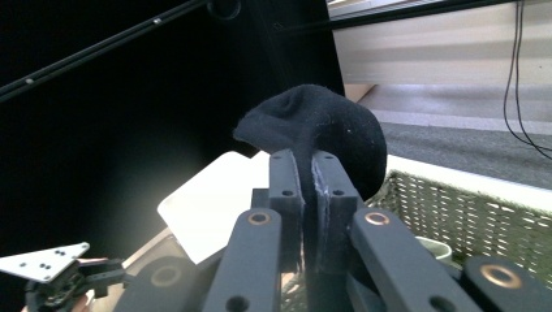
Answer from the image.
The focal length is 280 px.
extra depth of pixel (21, 65) over pixel (330, 225) (centimeters) ... 90
pixel (180, 225) z distance from camera (centimeters) ... 55
pixel (188, 35) distance from lens (centimeters) ... 132
pixel (31, 135) depth (from camera) (centimeters) ... 103
